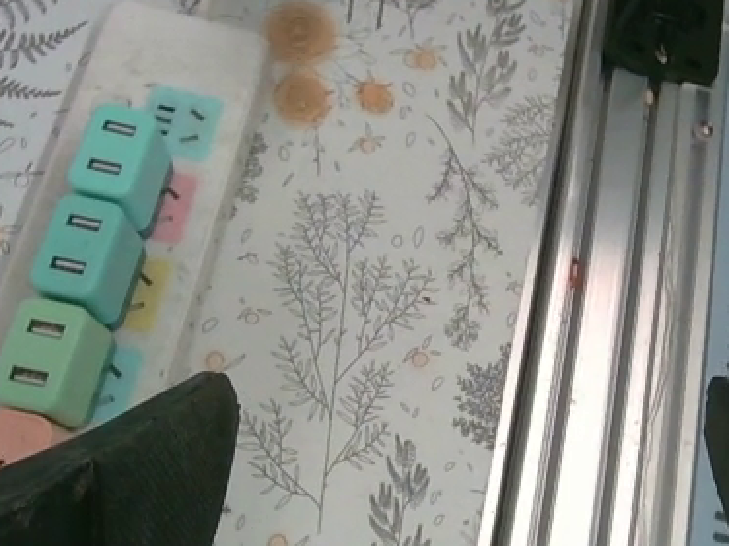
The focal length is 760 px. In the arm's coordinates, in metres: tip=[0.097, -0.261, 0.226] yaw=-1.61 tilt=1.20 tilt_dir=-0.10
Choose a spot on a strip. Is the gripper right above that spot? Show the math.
Strip: pixel (216, 61)
Spot straight below the gripper: (390, 484)
Error right in the picture ≈ -0.095 m
Error up in the picture ≈ 0.194 m
Picture right, in the arm's axes = (cos(yaw), sin(yaw)) = (cos(-1.61), sin(-1.61)) = (-0.039, -0.999)
Picture up, in the arm's axes = (-sin(yaw), cos(yaw)) = (0.999, -0.039)
Move = error right × picture right + error up × picture up = -0.095 × (-0.039, -0.999) + 0.194 × (0.999, -0.039) = (0.198, 0.087) m
Target = tip + move = (0.097, -0.261) + (0.198, 0.087) = (0.295, -0.174) m
Length of the move = √(0.198² + 0.087²) = 0.216 m
Lined up (within 0.02 m)? 0.216 ≥ 0.02, so no
